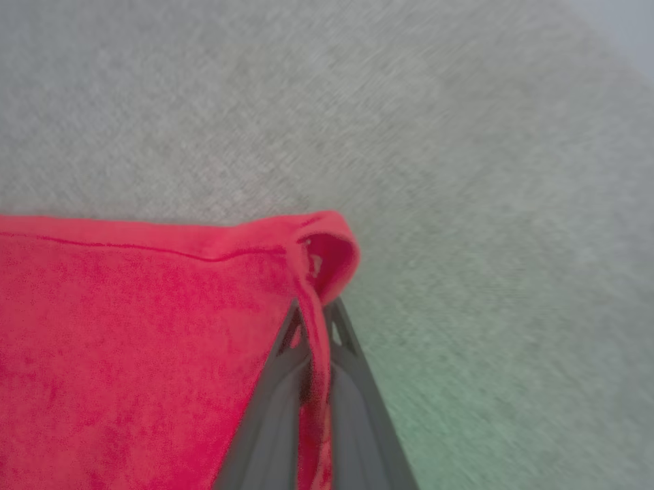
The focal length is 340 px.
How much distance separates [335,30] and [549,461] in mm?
171

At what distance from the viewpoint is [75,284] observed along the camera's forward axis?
10.2cm

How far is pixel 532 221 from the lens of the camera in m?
0.12

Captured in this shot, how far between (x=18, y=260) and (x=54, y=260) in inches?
0.48

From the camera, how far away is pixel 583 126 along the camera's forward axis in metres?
0.13

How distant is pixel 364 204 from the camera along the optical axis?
118 millimetres

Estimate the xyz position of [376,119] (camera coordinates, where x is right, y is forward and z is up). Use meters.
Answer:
(0.018, 0.122, 0.045)

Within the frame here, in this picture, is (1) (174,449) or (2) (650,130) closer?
(1) (174,449)

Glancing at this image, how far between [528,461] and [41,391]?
0.525ft

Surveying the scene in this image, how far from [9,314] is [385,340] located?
12.3 centimetres

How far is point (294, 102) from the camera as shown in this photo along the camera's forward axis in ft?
0.40

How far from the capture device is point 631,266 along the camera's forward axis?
12.5cm

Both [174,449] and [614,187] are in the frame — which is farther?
[614,187]

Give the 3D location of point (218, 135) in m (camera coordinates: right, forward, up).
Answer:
(-0.039, 0.117, 0.039)

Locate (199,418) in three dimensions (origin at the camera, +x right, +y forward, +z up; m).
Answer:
(-0.039, 0.100, -0.053)

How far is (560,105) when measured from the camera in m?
0.13

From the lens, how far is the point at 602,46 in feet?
0.45

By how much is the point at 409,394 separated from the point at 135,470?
8.9cm

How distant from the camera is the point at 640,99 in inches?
5.29

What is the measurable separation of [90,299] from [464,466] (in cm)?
13.4
